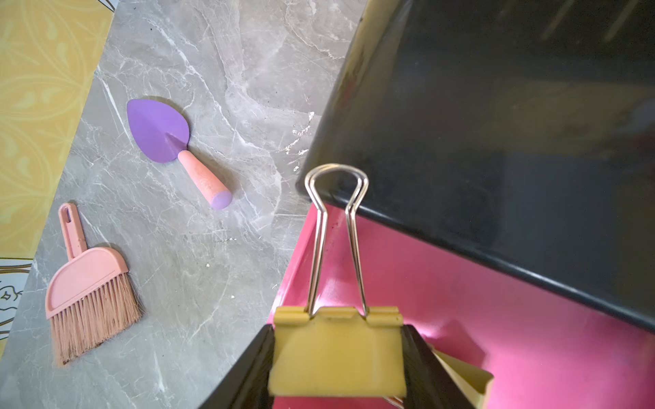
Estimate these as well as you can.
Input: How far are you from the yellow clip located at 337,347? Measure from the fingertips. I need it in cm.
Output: Roughly 1 cm.
